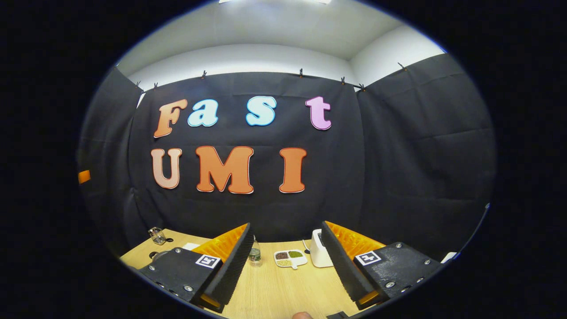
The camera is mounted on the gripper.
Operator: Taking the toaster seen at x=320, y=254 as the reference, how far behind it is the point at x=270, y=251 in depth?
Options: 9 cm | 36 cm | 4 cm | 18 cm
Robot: 18 cm
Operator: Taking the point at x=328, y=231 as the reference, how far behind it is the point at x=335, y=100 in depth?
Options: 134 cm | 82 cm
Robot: 82 cm
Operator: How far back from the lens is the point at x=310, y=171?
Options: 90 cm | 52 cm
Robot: 90 cm
